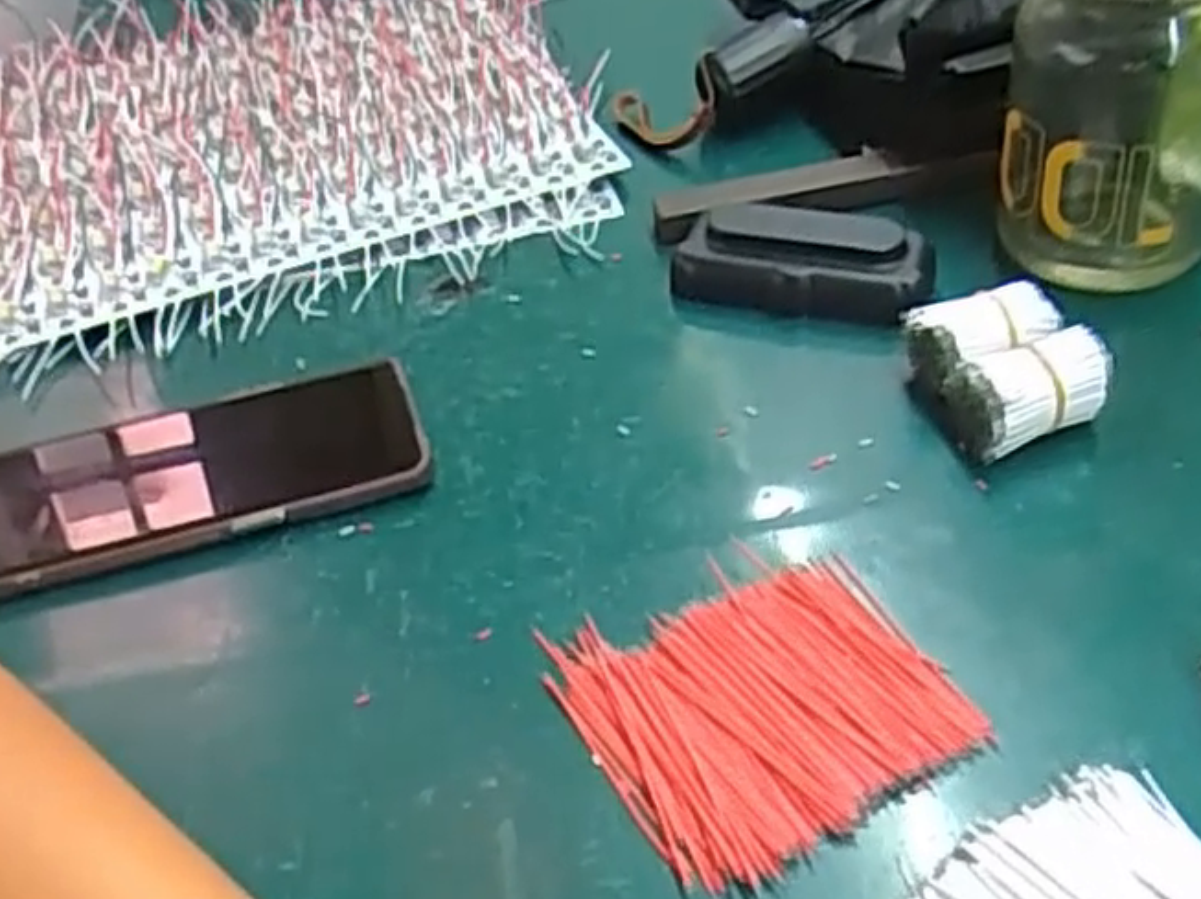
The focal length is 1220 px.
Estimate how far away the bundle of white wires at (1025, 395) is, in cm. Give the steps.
Edges: (945, 428), (1111, 358)
Physical size ≈ 6.4 cm
Size in the image = √((1111 - 945)² + (428 - 358)²) = 180 px
Depth = focal length · physical size / size in the image = 1220 · 6.4 / 180 = 43.4 cm
